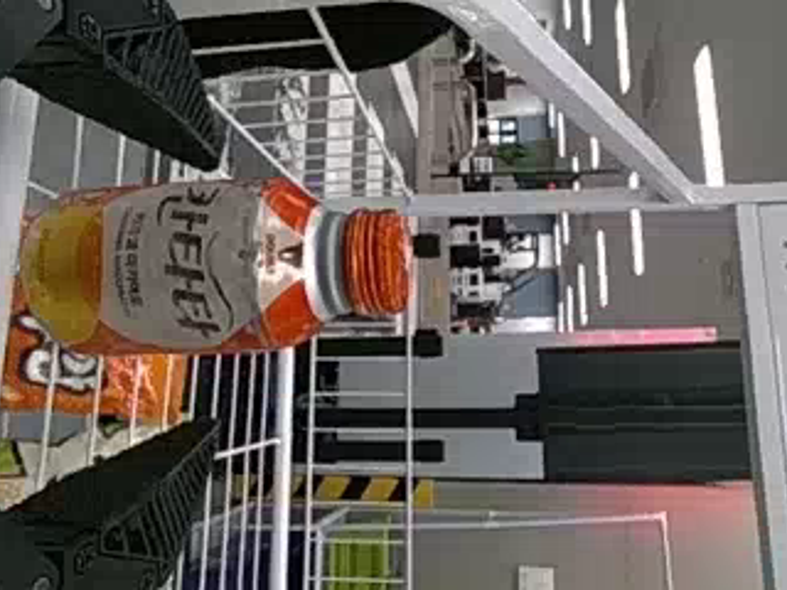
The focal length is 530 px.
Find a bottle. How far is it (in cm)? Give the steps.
Location: (188, 266)
Opposite edges: (20, 272), (406, 262)
Apparent size = sqrt((406 - 20)**2 + (272 - 262)**2) = 386 px
True size ~ 12.9 cm
Depth = focal length * true size / apparent size = 530 * 12.9 / 386 = 17.7 cm
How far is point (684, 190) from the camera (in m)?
0.374
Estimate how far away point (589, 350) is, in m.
1.371
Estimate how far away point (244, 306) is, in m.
0.171
